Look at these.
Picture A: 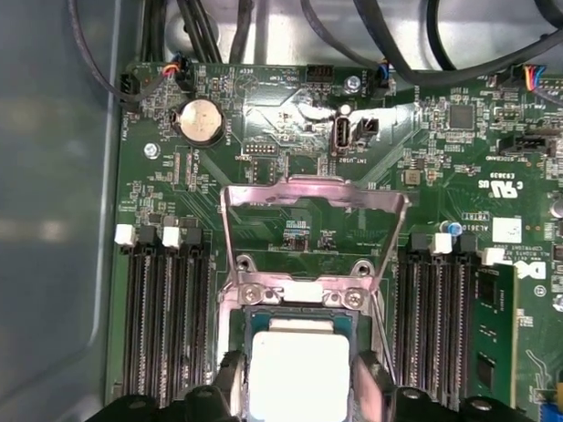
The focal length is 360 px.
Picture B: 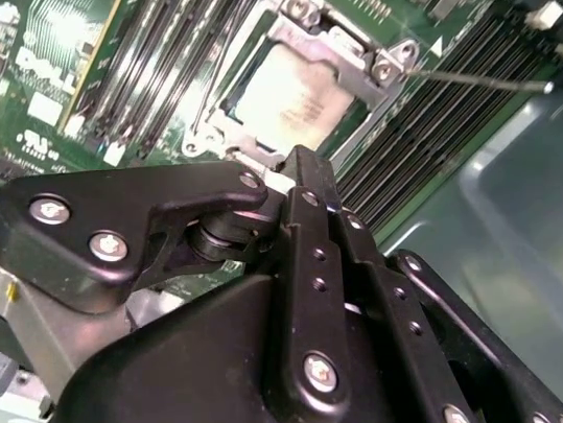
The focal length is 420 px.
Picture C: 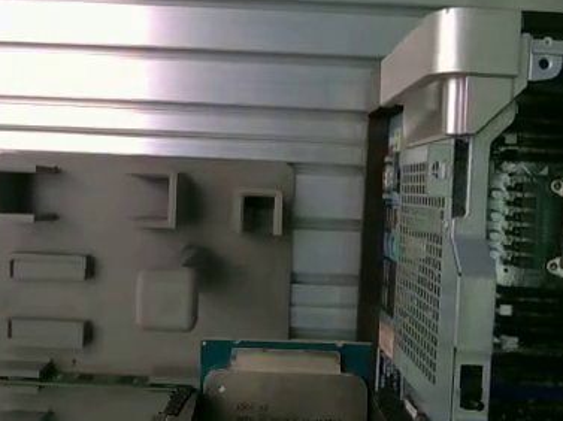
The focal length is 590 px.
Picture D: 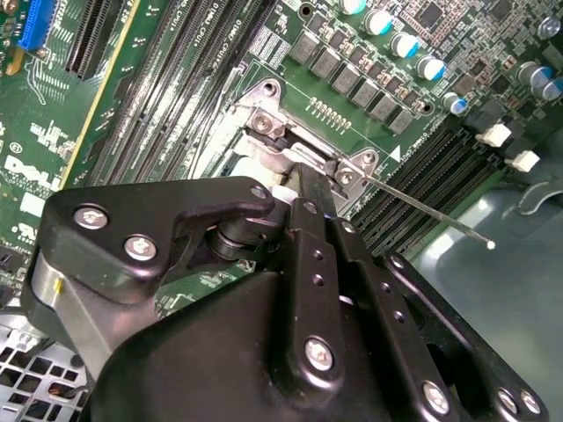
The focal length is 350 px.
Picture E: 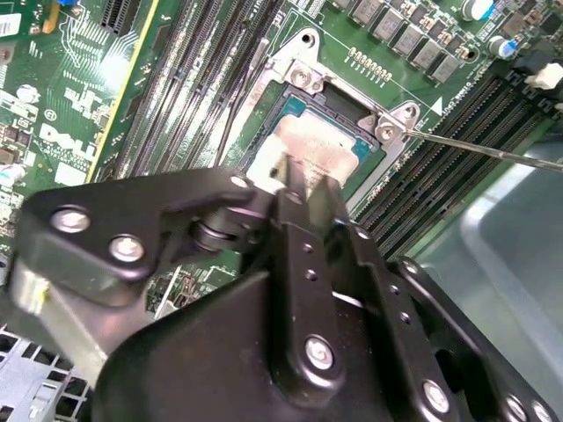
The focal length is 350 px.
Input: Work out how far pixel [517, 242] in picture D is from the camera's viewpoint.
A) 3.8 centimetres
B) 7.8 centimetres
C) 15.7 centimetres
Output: C
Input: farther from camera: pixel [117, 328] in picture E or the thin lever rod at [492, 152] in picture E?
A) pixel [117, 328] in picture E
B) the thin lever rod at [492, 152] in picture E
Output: B
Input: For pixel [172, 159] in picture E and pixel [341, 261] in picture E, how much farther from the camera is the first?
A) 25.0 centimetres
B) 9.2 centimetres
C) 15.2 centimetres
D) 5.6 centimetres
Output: D
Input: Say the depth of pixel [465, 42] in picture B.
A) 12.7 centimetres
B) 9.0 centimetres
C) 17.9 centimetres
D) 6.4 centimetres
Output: C
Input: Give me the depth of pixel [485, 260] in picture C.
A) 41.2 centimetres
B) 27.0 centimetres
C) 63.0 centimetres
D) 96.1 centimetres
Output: B
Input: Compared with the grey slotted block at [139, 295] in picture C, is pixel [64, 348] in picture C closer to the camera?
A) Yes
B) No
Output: B
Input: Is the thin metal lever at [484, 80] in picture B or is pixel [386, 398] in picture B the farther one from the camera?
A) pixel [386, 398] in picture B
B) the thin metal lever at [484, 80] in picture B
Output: B
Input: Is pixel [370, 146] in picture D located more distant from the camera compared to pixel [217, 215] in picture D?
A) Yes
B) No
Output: A
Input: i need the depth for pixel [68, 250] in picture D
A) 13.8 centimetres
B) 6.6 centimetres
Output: B
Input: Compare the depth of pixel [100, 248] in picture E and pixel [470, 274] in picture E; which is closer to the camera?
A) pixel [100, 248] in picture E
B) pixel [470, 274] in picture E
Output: A
